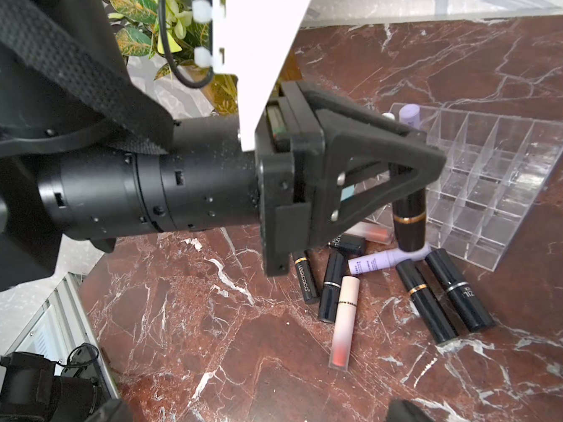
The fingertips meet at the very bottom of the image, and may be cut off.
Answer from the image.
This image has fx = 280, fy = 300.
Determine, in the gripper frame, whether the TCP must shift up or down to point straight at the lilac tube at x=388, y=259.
down

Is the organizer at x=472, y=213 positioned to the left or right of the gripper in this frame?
right

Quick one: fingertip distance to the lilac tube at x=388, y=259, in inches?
10.0 in

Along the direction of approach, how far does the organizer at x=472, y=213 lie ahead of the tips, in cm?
20.8 cm

